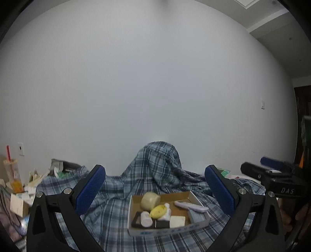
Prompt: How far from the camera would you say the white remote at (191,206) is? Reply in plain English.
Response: The white remote at (191,206) lies at roughly 32.3 cm from the camera.

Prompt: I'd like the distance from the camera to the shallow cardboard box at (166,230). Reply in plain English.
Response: Along the camera's viewing axis, the shallow cardboard box at (166,230) is 23.6 cm out.

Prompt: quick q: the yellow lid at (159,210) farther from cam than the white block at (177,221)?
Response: Yes.

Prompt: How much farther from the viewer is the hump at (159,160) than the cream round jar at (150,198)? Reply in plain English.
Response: The front-to-back separation from the cream round jar at (150,198) back to the hump at (159,160) is 12.5 cm.

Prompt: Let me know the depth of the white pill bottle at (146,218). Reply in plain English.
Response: From where the picture was taken, the white pill bottle at (146,218) is about 26.2 cm away.

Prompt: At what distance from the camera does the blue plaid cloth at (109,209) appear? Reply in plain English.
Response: By my estimate, the blue plaid cloth at (109,209) is 32.0 cm from the camera.

